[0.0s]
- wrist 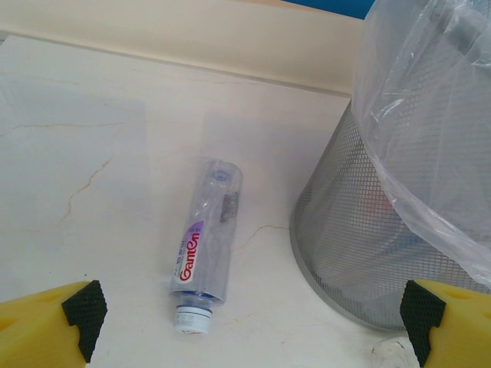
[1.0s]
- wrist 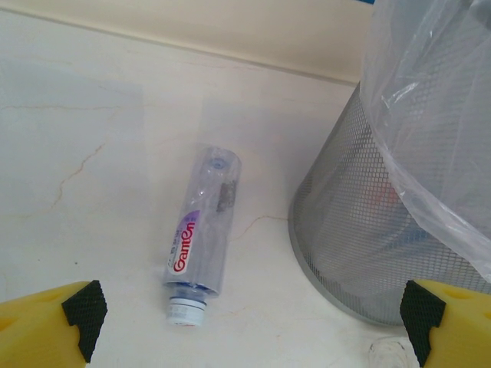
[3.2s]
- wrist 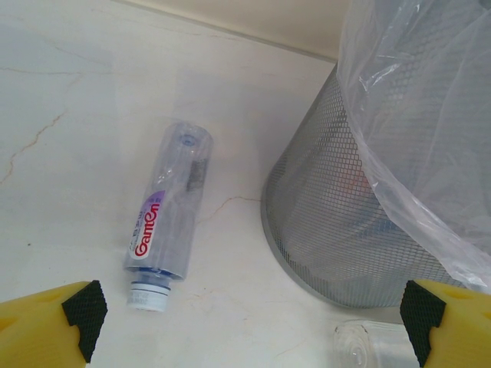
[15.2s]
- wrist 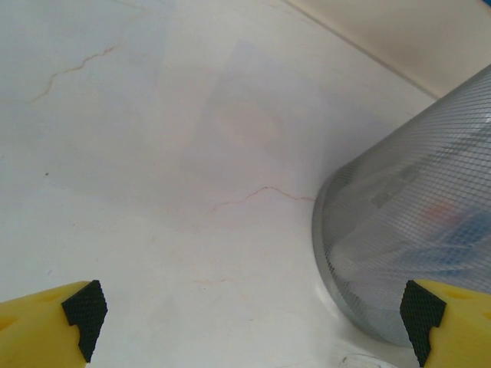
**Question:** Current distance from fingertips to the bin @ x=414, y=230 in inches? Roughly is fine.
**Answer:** Something like 6 inches.

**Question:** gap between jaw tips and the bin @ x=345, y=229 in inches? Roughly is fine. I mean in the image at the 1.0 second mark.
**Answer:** 8 inches, roughly.

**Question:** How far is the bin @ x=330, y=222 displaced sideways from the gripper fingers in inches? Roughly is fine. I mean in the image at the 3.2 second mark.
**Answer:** It comes to 3 inches right.

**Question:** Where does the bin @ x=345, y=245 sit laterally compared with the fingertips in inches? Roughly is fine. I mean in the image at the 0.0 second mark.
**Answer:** It's 4 inches right.

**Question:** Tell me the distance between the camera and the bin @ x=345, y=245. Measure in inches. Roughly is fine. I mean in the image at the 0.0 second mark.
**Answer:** Around 12 inches.

